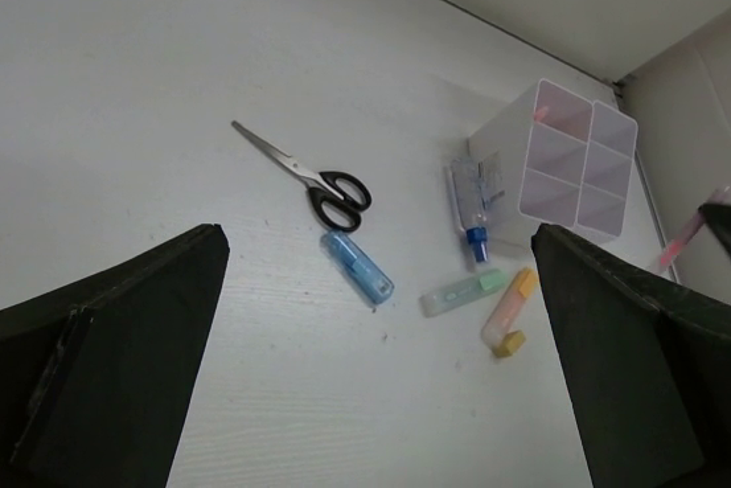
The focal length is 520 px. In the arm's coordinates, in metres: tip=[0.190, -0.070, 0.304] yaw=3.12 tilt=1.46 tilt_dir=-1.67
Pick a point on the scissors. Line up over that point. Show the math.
Scissors: at (324, 191)
Where the gripper would land: (163, 387)
Error right in the image ≈ 0.109 m
Error up in the image ≈ 0.190 m
Image right, in the arm's axes = (cos(yaw), sin(yaw)) = (cos(3.12), sin(3.12)) = (-1.000, 0.022)
Image up, in the arm's axes = (-sin(yaw), cos(yaw)) = (-0.022, -1.000)
Move = error right × image right + error up × image up = 0.109 × (-1.000, 0.022) + 0.190 × (-0.022, -1.000) = (-0.113, -0.188) m
New position = tip + move = (0.190, -0.070) + (-0.113, -0.188) = (0.077, -0.258) m
Length of the move = √((-0.113)² + (-0.188)²) = 0.219 m
Lined up before moving (within 0.02 m)? 0.219 ≥ 0.02, so no
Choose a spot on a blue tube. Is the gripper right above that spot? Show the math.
Blue tube: at (353, 262)
Where the gripper would land: (163, 387)
Error right in the image ≈ 0.143 m
Error up in the image ≈ 0.122 m
Image right, in the arm's axes = (cos(yaw), sin(yaw)) = (cos(3.12), sin(3.12)) = (-1.000, 0.022)
Image up, in the arm's axes = (-sin(yaw), cos(yaw)) = (-0.022, -1.000)
Move = error right × image right + error up × image up = 0.143 × (-1.000, 0.022) + 0.122 × (-0.022, -1.000) = (-0.146, -0.119) m
New position = tip + move = (0.190, -0.070) + (-0.146, -0.119) = (0.044, -0.189) m
Length of the move = √((-0.146)² + (-0.119)²) = 0.188 m
Lined up (within 0.02 m)? 0.188 ≥ 0.02, so no
